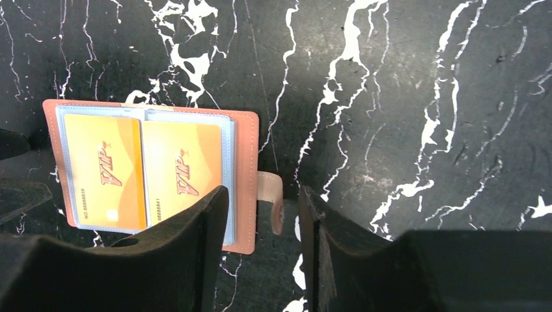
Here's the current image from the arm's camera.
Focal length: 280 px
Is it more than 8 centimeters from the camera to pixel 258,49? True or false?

True.

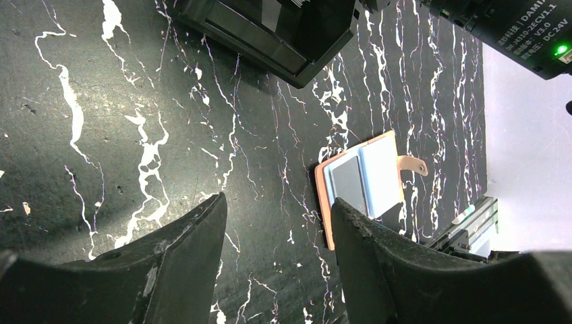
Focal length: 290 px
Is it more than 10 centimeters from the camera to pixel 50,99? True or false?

True.

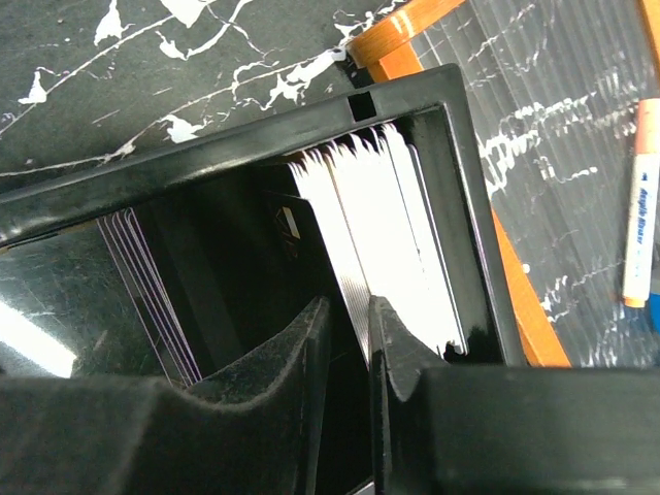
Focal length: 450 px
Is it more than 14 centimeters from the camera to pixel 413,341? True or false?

False.

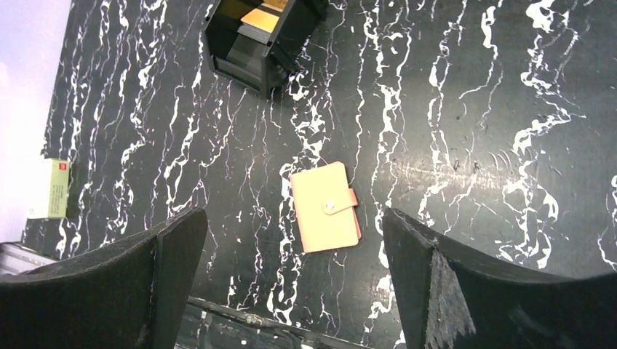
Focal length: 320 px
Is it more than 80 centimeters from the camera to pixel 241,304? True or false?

False.

